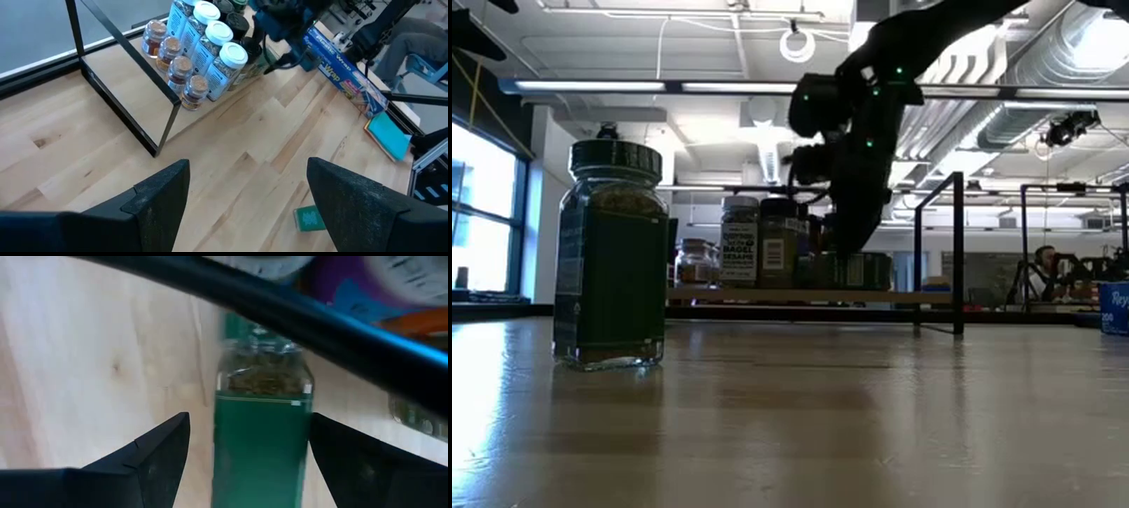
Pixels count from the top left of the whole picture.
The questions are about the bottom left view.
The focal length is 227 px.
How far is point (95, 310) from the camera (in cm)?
17.6
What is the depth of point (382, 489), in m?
0.061
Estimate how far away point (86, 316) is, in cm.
17.6
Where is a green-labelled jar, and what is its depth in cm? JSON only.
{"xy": [262, 432], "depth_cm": 9.9}
